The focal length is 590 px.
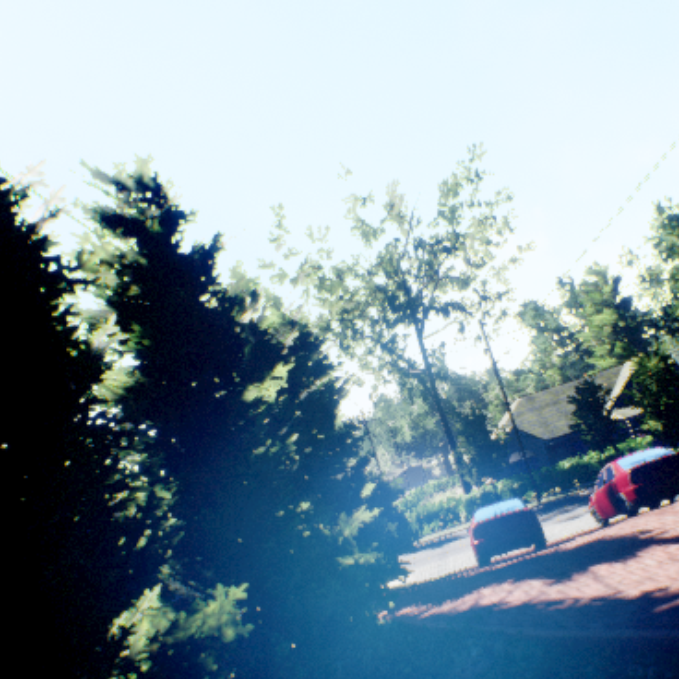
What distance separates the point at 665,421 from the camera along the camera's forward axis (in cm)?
2397

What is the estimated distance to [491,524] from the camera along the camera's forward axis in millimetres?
14434

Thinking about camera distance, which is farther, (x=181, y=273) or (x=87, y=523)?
(x=181, y=273)

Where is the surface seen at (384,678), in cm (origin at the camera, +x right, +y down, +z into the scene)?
(61, 470, 759)

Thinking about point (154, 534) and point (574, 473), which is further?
point (574, 473)

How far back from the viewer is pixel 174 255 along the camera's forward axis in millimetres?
12124

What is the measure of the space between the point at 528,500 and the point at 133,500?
34.5 metres

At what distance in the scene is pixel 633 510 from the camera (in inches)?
534

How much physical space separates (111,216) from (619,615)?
11.3 m

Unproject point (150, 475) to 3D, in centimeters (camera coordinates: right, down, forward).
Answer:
(-206, 156, 677)

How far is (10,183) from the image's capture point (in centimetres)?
736

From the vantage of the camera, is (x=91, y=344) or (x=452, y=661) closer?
(x=452, y=661)

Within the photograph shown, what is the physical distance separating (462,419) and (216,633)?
30.3 metres

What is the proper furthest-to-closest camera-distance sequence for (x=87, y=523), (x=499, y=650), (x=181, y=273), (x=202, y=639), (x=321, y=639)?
(x=181, y=273)
(x=321, y=639)
(x=499, y=650)
(x=202, y=639)
(x=87, y=523)

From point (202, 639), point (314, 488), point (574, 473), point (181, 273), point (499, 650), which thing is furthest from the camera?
point (574, 473)

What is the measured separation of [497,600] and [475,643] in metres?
2.33

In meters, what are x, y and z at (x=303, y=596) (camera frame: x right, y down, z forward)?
(-0.63, 4.63, 10.18)

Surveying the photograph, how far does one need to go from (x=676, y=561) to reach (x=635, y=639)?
281cm

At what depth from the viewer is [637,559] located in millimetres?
8704

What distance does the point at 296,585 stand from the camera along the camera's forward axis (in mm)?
10729

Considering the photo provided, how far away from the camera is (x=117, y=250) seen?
11739mm

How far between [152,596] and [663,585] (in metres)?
6.87

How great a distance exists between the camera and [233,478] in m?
10.4
